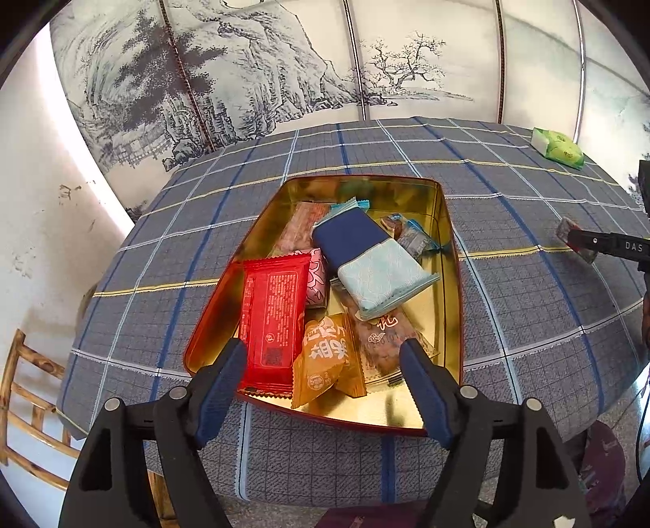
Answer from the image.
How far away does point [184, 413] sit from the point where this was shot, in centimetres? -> Roughly 6.2 cm.
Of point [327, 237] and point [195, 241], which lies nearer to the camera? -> Point [327, 237] is the nearer one.
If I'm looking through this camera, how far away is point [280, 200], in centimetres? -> Somewhere near 26.6 cm.
